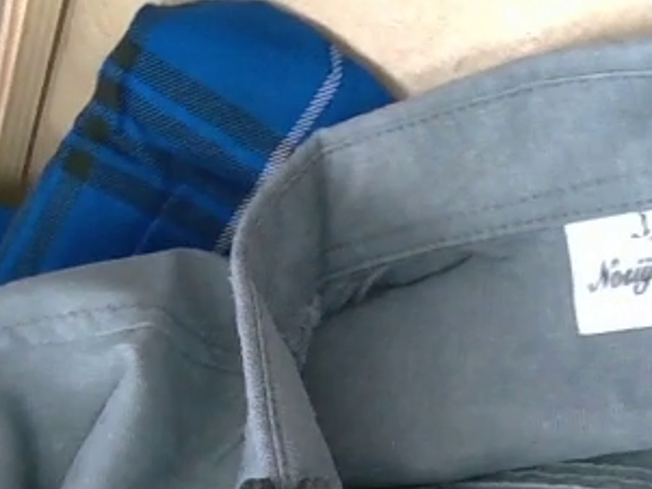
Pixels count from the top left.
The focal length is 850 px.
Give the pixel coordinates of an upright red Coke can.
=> Not in frame.
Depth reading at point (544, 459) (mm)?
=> Approximately 167 mm.
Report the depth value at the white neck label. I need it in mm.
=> Approximately 160 mm.
